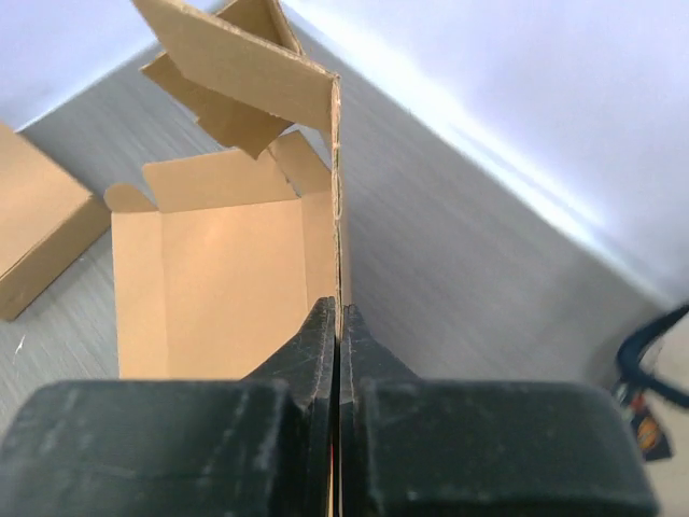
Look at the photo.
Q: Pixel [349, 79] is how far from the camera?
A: about 65.8 cm
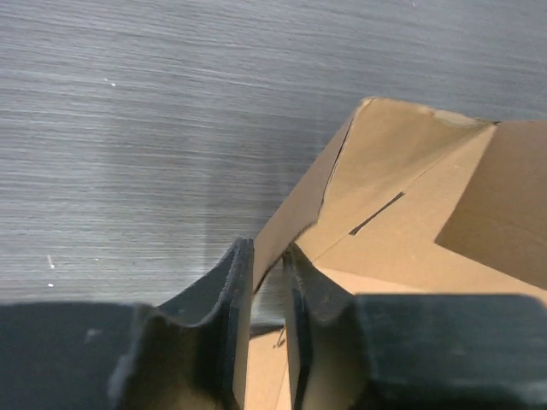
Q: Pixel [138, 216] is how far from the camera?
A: about 26.6 cm
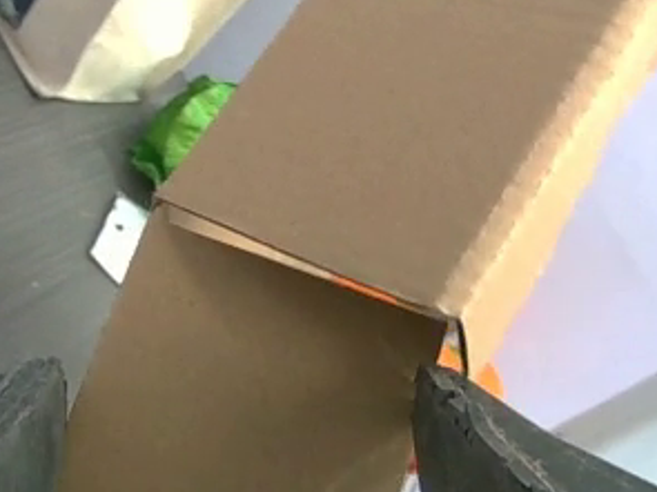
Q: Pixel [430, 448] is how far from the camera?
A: about 13.4 cm
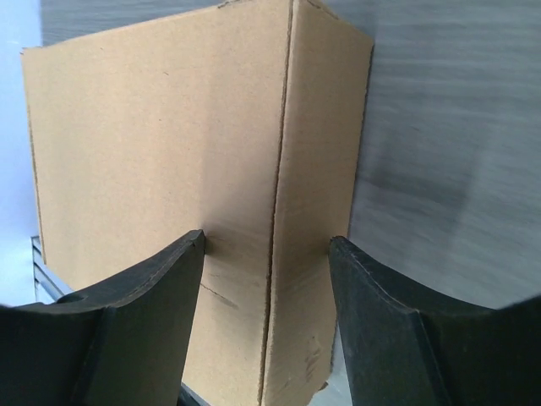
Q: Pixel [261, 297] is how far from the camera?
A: about 13.6 cm
